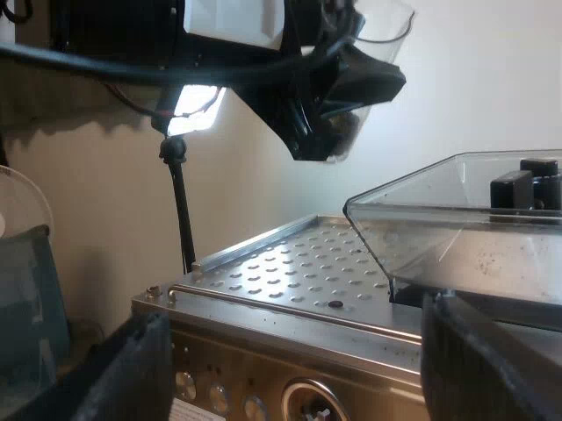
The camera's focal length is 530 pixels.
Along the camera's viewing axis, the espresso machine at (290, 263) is 0.382 meters out.
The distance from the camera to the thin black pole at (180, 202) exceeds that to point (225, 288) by 0.761 meters.
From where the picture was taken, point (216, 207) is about 1.452 meters away.
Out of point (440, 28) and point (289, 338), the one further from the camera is point (440, 28).
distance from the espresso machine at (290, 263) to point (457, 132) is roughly 0.845 meters
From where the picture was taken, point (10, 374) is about 1.236 meters away.
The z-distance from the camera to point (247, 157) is 1.343 meters.
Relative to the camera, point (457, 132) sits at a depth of 1.120 meters.
